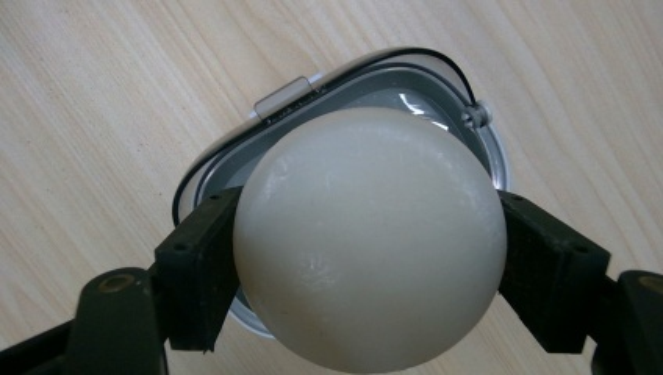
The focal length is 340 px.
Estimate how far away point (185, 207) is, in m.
0.141
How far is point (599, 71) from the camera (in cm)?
17.5
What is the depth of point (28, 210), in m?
0.181
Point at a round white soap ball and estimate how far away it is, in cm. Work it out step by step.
Pixel: (371, 230)
Endpoints: (234, 246), (504, 234)
Size in the image = √((504 − 234)² + (246 − 234)²) = 270 px
True size ≈ 6.3 cm
Depth = focal length × true size ÷ size in the image = 340 × 6.3 ÷ 270 = 7.9 cm
